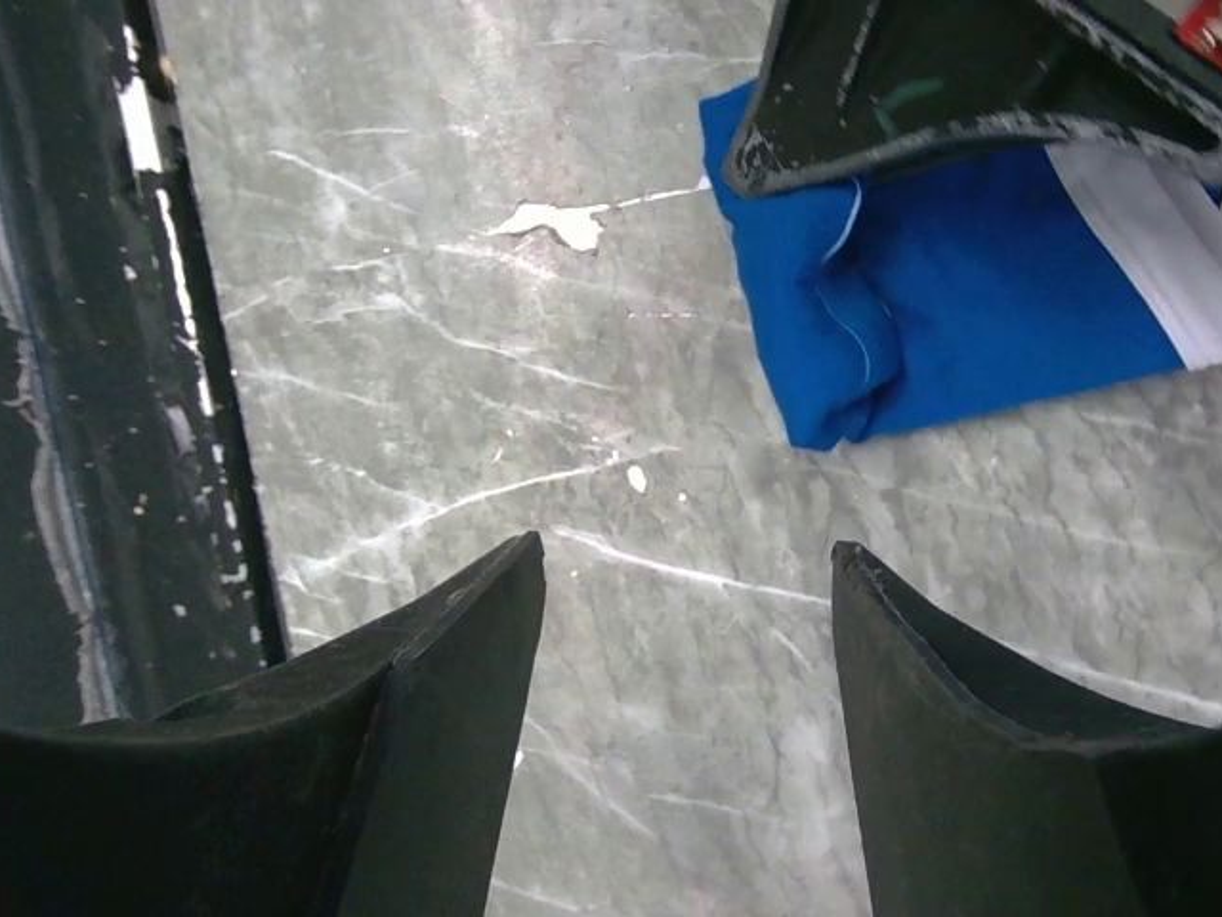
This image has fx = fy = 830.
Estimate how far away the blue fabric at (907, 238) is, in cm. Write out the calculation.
Physical size: about 8.8 cm
Endpoints: (739, 278), (1070, 201)
Apparent size = sqrt((1070 - 739)^2 + (278 - 201)^2) = 340 px
Depth = focal length * physical size / apparent size = 830 * 8.8 / 340 = 21.5 cm
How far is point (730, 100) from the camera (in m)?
0.24
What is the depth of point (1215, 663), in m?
0.24
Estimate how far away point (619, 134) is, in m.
0.25
